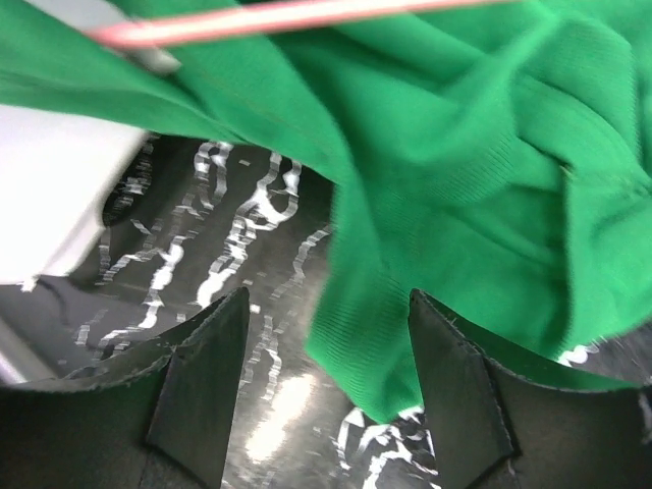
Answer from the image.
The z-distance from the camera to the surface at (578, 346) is 16.6 cm.
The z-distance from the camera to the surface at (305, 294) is 20.7 cm.
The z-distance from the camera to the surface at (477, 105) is 15.5 cm.
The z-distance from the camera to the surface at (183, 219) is 24.0 cm.
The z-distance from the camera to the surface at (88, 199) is 23.2 cm.
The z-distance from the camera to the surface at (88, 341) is 24.4 cm.
